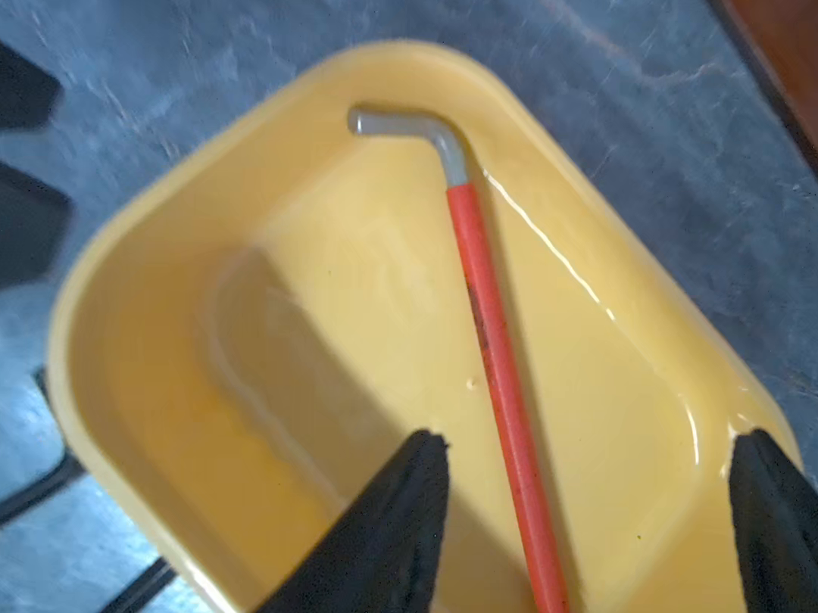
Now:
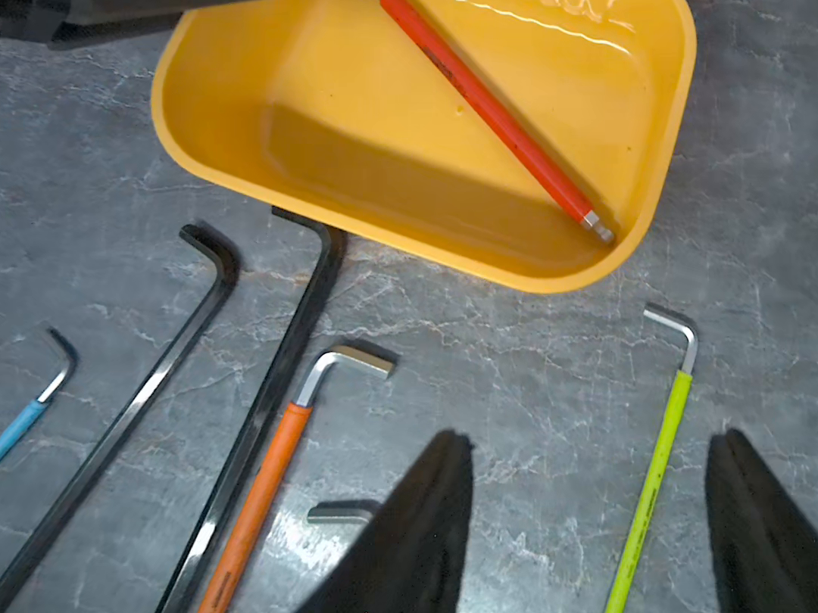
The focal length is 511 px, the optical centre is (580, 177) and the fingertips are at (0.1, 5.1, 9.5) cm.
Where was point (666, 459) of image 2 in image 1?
out of view
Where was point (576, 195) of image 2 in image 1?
[557, 591]
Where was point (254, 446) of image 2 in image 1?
out of view
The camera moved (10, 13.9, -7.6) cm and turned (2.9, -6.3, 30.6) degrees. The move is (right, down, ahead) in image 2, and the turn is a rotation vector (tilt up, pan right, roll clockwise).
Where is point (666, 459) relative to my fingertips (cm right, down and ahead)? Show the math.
Same point in image 1: out of view, so can't triangulate
Depth ≈ 24.9 cm
Right of the camera ≈ 4.2 cm
Down from the camera ≈ 12.9 cm
Offset = (right, down, depth) − fingertips = (4.2, 12.9, 24.9) − (0.1, 5.1, 9.5) = (4.1, 7.8, 15.4) cm
Between the fingers? no
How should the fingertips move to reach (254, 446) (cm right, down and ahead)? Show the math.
Same point in image 1: out of view, so can't triangulate
Depth ≈ 25.3 cm
Right of the camera ≈ -16.3 cm
Down from the camera ≈ 12.5 cm
Offset = (right, down, depth) − fingertips = (-16.3, 12.5, 25.3) − (0.1, 5.1, 9.5) = (-16.4, 7.4, 15.8) cm
Between the fingers? no
